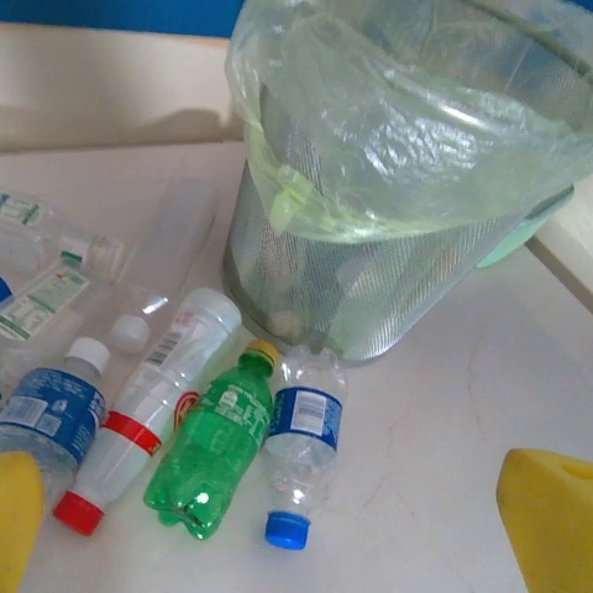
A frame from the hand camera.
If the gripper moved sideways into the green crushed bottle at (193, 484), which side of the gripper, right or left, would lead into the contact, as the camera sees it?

left

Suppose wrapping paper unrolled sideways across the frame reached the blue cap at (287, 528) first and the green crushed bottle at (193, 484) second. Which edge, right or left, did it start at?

right

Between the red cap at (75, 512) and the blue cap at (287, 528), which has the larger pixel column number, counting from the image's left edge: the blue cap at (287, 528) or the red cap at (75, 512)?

the blue cap

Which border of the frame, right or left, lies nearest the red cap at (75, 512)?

left

